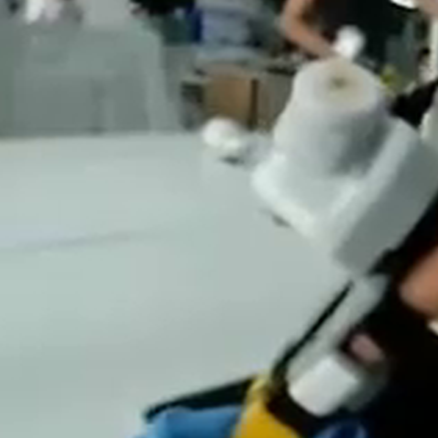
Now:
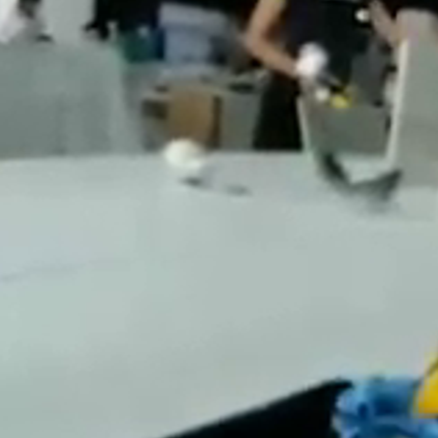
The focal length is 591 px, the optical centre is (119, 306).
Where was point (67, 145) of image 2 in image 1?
[107, 124]
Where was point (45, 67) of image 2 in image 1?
[81, 50]
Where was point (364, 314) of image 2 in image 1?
hidden
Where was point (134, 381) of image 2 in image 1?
[175, 340]
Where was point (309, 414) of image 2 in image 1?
hidden
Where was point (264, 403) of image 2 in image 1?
hidden
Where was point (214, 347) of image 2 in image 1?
[251, 311]
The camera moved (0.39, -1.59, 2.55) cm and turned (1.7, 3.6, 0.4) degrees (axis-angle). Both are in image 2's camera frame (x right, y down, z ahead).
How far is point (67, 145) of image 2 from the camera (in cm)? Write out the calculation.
Same point in image 1: (107, 124)
Lens distortion: too large to triangulate
Estimated depth ≈ 128.6 cm
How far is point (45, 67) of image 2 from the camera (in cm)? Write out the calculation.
Same point in image 1: (81, 50)
Lens distortion: too large to triangulate
Estimated depth ≈ 124.1 cm
